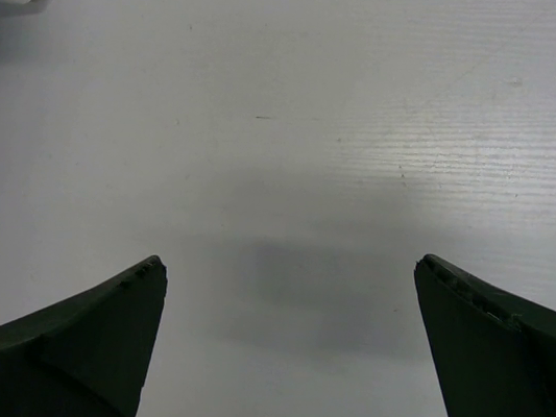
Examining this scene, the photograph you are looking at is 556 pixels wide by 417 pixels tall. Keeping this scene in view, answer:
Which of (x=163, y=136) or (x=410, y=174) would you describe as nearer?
(x=410, y=174)

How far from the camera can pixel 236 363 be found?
0.276 m

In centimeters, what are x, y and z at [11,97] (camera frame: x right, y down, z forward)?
(-20.5, -8.6, 32.0)

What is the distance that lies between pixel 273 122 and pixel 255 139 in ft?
0.053

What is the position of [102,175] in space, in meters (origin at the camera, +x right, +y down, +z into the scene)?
(-0.126, -0.024, 0.299)

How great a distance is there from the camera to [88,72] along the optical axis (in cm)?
29.8

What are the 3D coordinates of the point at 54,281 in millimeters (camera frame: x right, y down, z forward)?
(-169, 56, 317)

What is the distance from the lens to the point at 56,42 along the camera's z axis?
30.5 centimetres

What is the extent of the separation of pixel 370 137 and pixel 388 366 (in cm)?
13.9

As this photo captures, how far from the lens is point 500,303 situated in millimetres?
93

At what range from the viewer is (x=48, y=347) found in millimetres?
80

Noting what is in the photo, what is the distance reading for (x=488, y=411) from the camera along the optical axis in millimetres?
92

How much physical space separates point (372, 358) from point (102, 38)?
0.285 metres

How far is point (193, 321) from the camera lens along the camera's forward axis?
284 mm

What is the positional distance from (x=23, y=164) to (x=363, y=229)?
0.262 meters

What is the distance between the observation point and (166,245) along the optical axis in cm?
28.7

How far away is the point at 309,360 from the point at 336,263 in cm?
6.5

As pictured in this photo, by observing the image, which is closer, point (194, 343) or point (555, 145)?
point (555, 145)

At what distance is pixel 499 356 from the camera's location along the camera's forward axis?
87 mm

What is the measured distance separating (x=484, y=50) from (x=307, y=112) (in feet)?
0.349
